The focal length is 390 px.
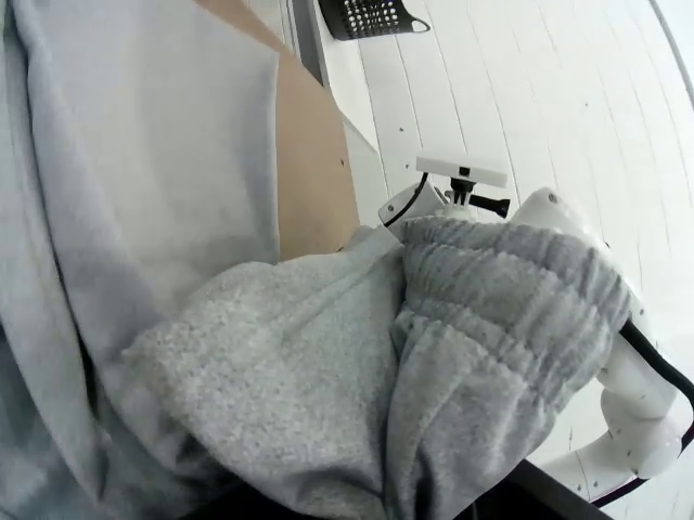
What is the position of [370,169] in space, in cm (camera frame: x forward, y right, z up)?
(170.6, 10.9, 42.7)

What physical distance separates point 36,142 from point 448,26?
6.158 ft

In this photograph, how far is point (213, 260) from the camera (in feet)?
0.909

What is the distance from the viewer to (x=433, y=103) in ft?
5.308

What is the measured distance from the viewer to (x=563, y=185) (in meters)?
1.573

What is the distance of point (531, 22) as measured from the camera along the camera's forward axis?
1.482 metres

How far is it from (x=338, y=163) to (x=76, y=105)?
55.7 centimetres

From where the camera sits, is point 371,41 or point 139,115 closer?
point 139,115

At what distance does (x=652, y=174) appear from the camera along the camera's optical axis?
4.814 feet

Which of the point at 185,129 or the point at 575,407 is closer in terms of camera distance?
the point at 185,129

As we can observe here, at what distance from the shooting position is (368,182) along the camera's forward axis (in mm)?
1715

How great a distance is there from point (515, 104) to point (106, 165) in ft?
5.822

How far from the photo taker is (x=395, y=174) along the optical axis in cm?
168.9

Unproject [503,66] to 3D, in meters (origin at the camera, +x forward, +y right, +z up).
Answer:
(1.541, 0.725, 0.915)

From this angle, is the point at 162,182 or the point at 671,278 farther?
the point at 671,278

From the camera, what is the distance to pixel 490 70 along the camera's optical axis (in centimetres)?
155.4

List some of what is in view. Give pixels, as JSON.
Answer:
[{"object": "ribbed waistband", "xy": [510, 294]}]

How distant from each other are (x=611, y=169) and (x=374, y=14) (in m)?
1.374
